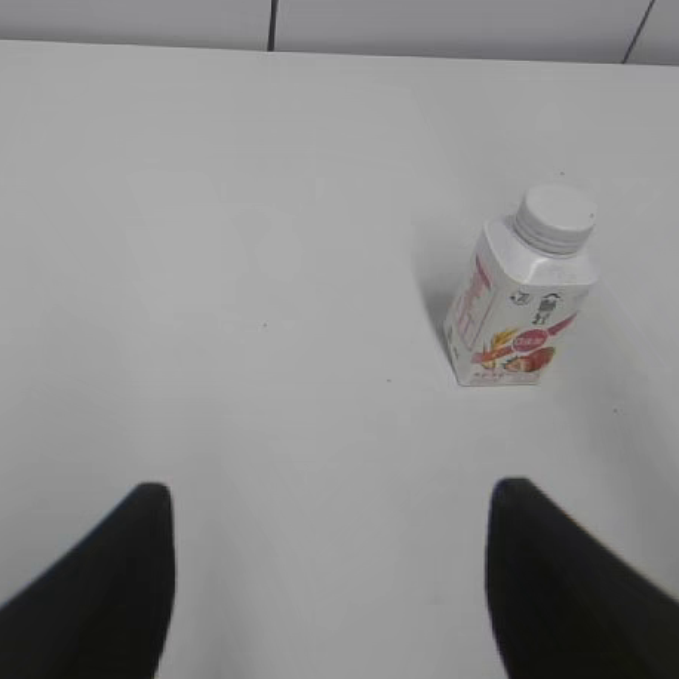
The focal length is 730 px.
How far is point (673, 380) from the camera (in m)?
0.479
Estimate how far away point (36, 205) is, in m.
0.538
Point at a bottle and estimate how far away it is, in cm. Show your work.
Location: (519, 309)
Endpoints: (482, 386), (568, 187)
Apparent size = sqrt((568 - 482)^2 + (386 - 187)^2) = 217 px
True size: about 13.1 cm
Depth = focal length * true size / apparent size = 730 * 13.1 / 217 = 44.1 cm
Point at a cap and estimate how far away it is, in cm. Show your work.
Location: (553, 217)
Endpoints: (520, 201), (589, 235)
Apparent size = sqrt((589 - 520)^2 + (235 - 201)^2) = 77 px
True size: about 4.1 cm
Depth = focal length * true size / apparent size = 730 * 4.1 / 77 = 38.9 cm
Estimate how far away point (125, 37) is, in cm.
74.1
